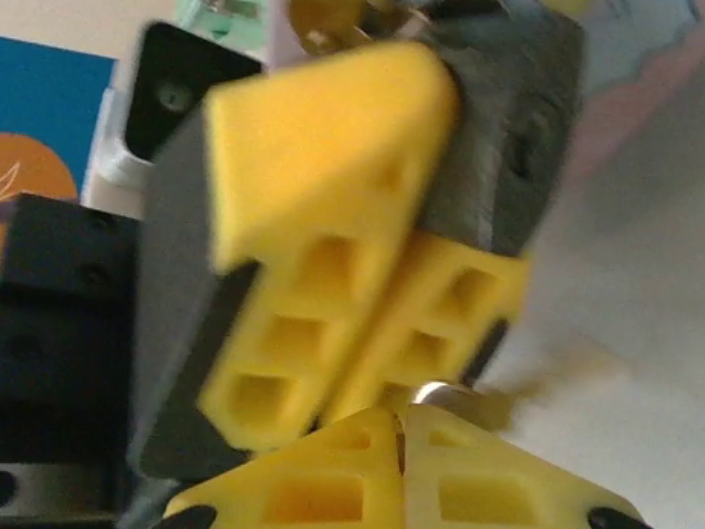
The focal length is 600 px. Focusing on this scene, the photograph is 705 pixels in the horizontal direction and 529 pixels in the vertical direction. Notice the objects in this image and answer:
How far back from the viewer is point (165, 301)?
0.302 ft

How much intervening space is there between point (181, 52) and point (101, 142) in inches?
1.25

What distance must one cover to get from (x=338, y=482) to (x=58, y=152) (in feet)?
2.357

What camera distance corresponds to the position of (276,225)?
76 mm

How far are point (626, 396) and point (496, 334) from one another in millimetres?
78

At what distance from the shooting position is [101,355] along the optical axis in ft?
0.390

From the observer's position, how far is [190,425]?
9.0cm

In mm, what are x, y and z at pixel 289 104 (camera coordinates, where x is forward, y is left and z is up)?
(85, 9, 23)

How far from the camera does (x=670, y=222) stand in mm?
149

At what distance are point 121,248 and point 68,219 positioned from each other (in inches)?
0.48

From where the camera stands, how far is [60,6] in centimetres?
68.7

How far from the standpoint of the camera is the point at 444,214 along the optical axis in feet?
0.267

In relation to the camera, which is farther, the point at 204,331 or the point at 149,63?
the point at 149,63

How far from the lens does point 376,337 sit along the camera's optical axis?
94mm

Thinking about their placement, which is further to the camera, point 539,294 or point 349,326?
point 539,294

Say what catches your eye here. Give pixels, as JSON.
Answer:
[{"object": "key", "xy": [430, 395]}]

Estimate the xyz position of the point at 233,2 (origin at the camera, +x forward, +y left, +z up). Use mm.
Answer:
(426, 86, 190)

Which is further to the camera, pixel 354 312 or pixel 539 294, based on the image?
pixel 539 294
